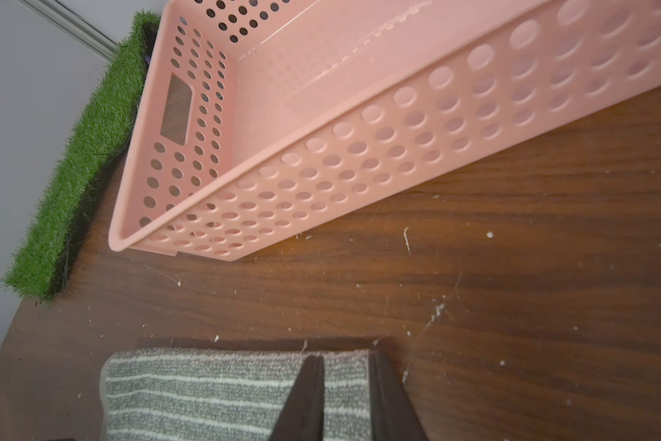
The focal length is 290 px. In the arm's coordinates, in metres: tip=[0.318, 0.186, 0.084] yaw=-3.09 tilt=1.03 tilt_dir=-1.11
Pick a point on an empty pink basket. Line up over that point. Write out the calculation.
Empty pink basket: at (357, 149)
Where the gripper would land: (407, 363)
Offset right in the picture ≈ 0.006 m, after correcting for the viewing angle (in raw pixels, the point is left of the landing spot)
Offset up in the picture ≈ 0.088 m
Picture right, in the arm's axes = (cos(yaw), sin(yaw)) = (cos(-3.09), sin(-3.09)) = (-0.999, -0.052)
Picture up, in the arm's axes = (-sin(yaw), cos(yaw)) = (0.052, -0.999)
Move = offset right × picture right + offset up × picture up = 0.006 × (-0.999, -0.052) + 0.088 × (0.052, -0.999) = (-0.001, -0.088) m
New position = tip + move = (0.318, 0.186) + (-0.001, -0.088) = (0.317, 0.098) m
Distance to move = √((-0.001)² + (-0.088)²) = 0.088 m
Lined up to begin with (within 0.02 m)? 0.088 ≥ 0.02, so no
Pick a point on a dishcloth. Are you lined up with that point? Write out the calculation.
Dishcloth: at (202, 404)
Where the gripper would land: (407, 363)
Offset right in the picture ≈ -0.144 m
Offset up in the picture ≈ -0.028 m
Picture right, in the arm's axes = (cos(yaw), sin(yaw)) = (cos(-3.09), sin(-3.09)) = (-0.999, -0.052)
Picture up, in the arm's axes = (-sin(yaw), cos(yaw)) = (0.052, -0.999)
Move = offset right × picture right + offset up × picture up = -0.144 × (-0.999, -0.052) + (-0.028) × (0.052, -0.999) = (0.142, 0.035) m
New position = tip + move = (0.318, 0.186) + (0.142, 0.035) = (0.460, 0.221) m
Distance to move = √(0.142² + 0.035²) = 0.146 m
Lined up (within 0.02 m)? 0.146 ≥ 0.02, so no
